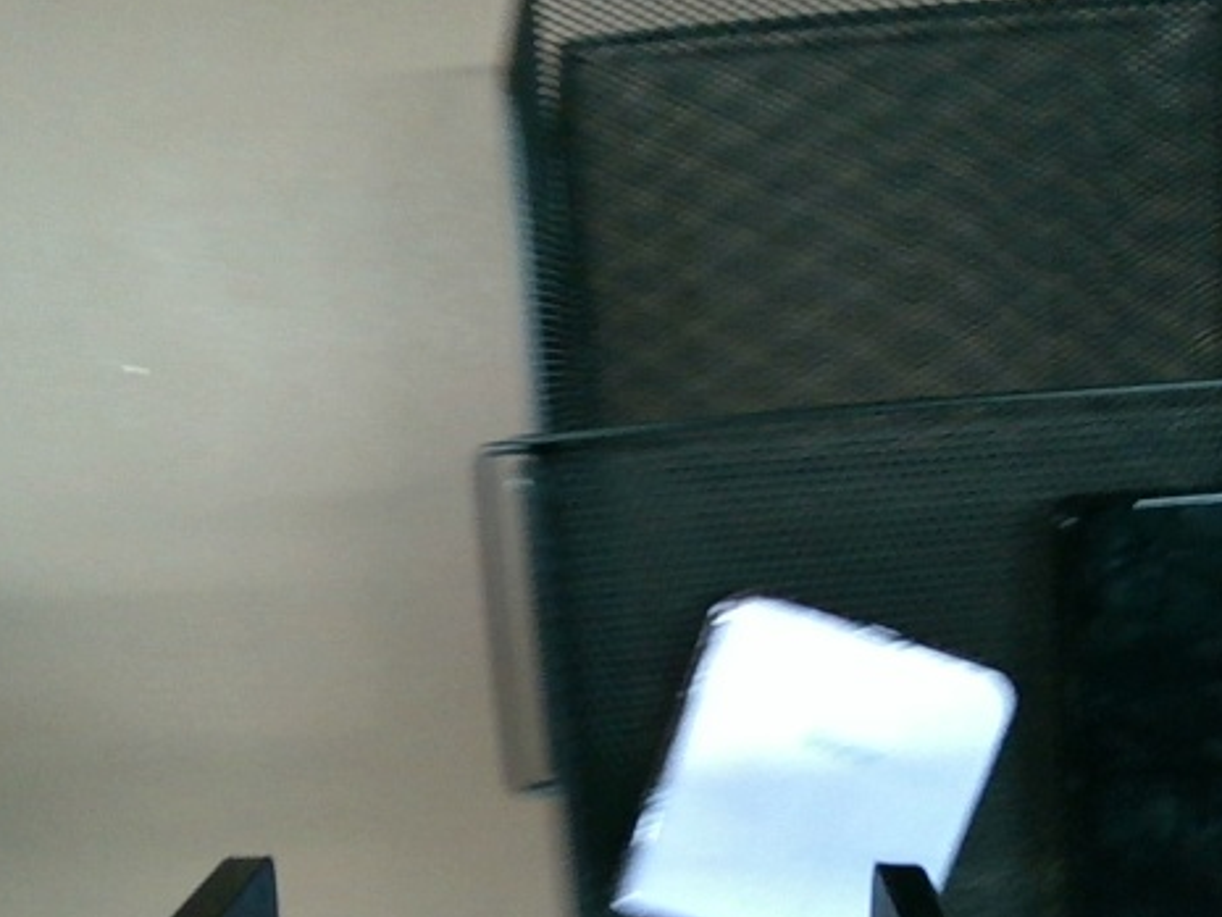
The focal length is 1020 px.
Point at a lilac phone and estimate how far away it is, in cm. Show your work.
Pixel: (815, 786)
Endpoints: (671, 742), (961, 846)
Size in the image = sqrt((961 - 671)^2 + (846 - 742)^2) = 308 px
Real size ≈ 7.5 cm
Depth = focal length * real size / size in the image = 1020 * 7.5 / 308 = 24.8 cm
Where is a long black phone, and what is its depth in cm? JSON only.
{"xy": [1210, 781], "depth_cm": 24.8}
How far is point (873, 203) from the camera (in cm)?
36.5
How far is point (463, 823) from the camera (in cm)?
40.0
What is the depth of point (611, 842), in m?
0.268
